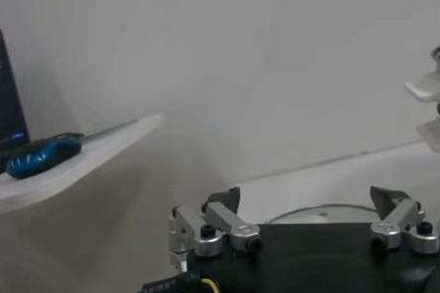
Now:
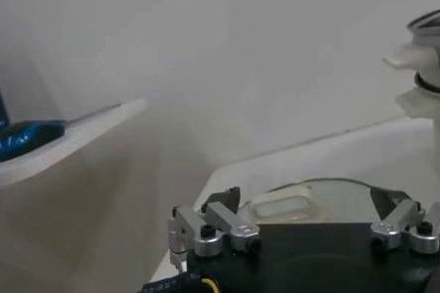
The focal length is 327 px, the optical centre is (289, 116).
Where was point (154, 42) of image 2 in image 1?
[172, 58]
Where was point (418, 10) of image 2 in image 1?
[439, 33]
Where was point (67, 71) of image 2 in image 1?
[86, 84]
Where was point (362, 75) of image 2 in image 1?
[379, 97]
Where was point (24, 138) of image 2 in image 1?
[42, 157]
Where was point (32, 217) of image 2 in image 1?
[46, 226]
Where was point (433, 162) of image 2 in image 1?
out of view
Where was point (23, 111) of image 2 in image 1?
[42, 125]
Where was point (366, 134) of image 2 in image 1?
[382, 157]
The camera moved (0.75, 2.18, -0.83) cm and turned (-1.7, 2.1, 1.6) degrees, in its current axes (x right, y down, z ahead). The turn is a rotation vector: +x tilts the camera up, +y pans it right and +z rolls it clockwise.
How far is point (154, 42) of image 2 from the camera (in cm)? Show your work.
Same point in image 1: (172, 58)
Lens distortion: small
Without the rotation = (172, 58) rotated by (1.7, -2.1, -1.6) degrees = (156, 51)
Parallax in y = 51 - 42 = 9 px, too small to triangulate
Depth by eye ≈ 69.6 cm
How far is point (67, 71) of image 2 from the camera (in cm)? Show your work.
Same point in image 1: (86, 84)
Lens distortion: small
Without the rotation = (86, 84) rotated by (1.7, -2.1, -1.6) degrees = (67, 79)
Parallax in y = 79 - 71 = 8 px, too small to triangulate
Depth by eye ≈ 72.3 cm
